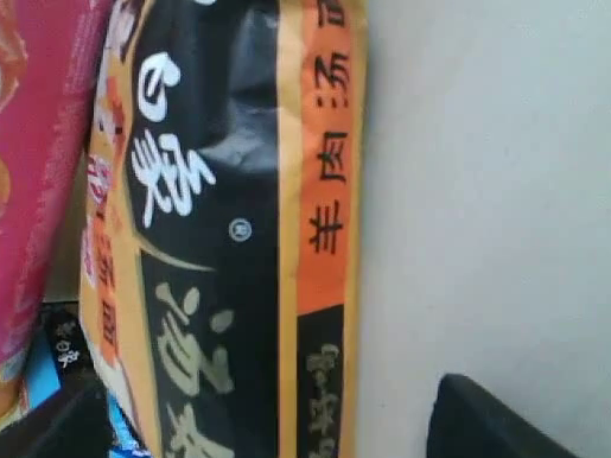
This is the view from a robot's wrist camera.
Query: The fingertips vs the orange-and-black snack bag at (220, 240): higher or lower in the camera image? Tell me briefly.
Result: The fingertips are lower in the camera image.
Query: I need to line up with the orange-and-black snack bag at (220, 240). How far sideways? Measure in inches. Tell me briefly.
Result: Around 0.4 inches left.
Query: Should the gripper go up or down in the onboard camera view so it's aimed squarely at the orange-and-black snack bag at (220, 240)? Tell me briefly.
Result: Move the hand up.
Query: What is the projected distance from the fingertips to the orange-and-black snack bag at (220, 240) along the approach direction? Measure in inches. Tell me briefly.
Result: The orange-and-black snack bag at (220, 240): 0.5 inches.
